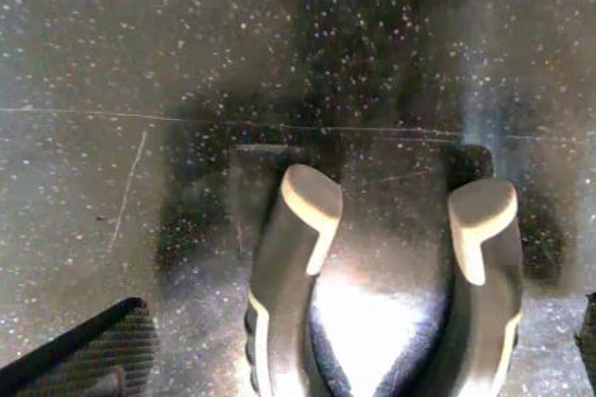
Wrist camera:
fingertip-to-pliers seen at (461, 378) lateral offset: 2.3cm right
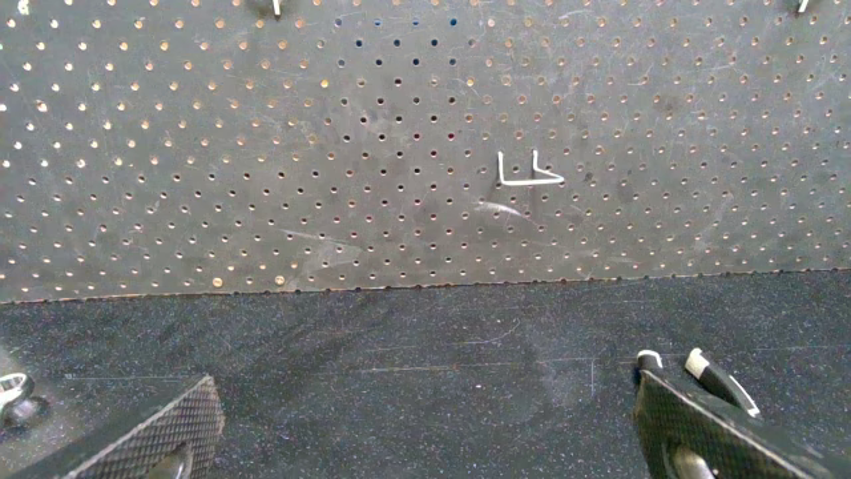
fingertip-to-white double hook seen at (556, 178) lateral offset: 9.3cm right
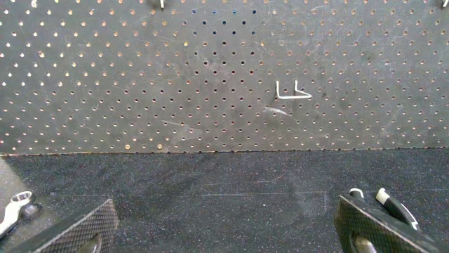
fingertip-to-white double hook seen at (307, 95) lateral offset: 11.3cm right
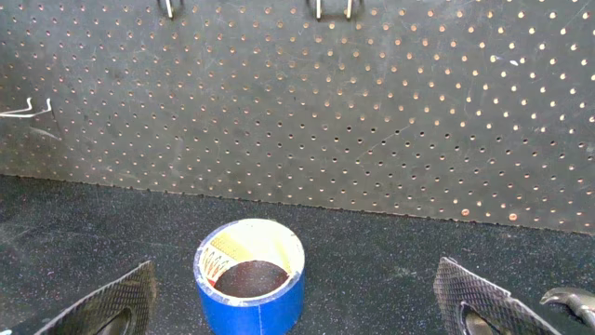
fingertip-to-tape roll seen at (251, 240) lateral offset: 4.4cm left
